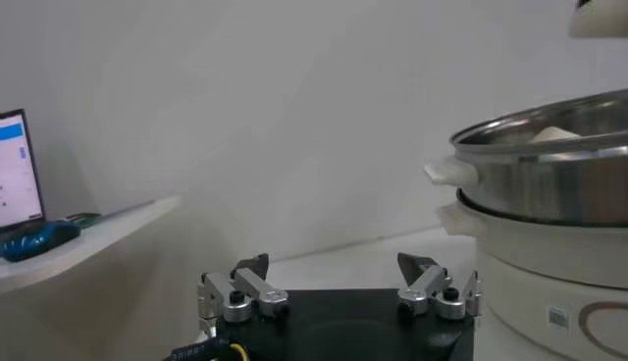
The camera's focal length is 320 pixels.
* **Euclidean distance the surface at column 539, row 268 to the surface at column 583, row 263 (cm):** 3.9
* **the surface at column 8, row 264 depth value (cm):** 38.9
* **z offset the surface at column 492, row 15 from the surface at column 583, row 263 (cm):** 32.6
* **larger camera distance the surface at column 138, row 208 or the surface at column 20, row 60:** surface at column 20, row 60
